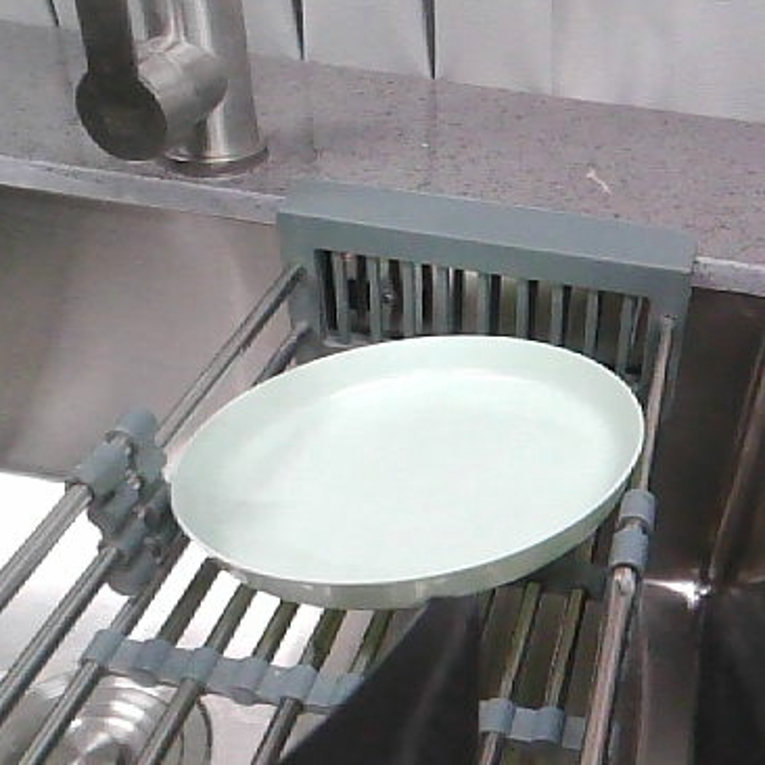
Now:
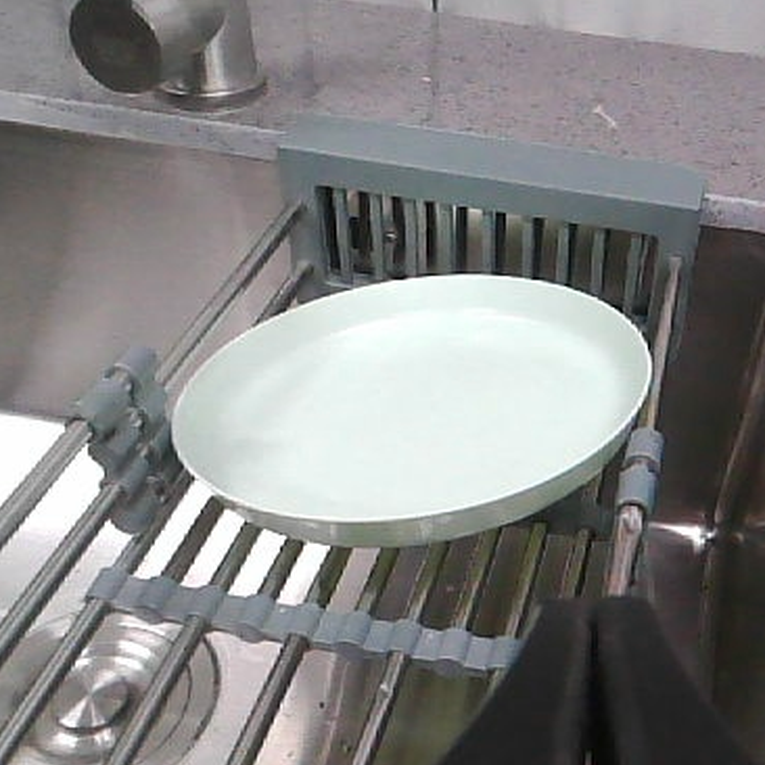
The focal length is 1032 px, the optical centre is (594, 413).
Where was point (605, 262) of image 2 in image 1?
[598, 323]
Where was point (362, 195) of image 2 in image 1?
[360, 258]
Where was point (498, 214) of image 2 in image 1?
[493, 276]
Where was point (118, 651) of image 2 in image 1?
[111, 712]
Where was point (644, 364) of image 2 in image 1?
[637, 424]
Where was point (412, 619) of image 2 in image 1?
hidden
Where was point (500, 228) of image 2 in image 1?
[495, 290]
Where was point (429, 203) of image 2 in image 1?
[426, 266]
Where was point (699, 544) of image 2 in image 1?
[693, 601]
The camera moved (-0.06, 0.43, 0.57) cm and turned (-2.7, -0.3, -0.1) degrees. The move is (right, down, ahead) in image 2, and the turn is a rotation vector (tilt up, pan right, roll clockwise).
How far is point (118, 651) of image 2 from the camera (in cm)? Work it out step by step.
Same point in image 1: (111, 712)
Lens distortion: small
Corrected for the turn = (111, 712) rotated by (2.7, 0.3, 0.1) degrees = (123, 658)
Disparity in y = 658 - 651 = 7 px, too small to triangulate
Depth ≈ 50.6 cm
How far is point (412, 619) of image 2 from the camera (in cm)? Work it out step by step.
Same point in image 1: hidden, so can't triangulate
Depth ≈ 36.8 cm
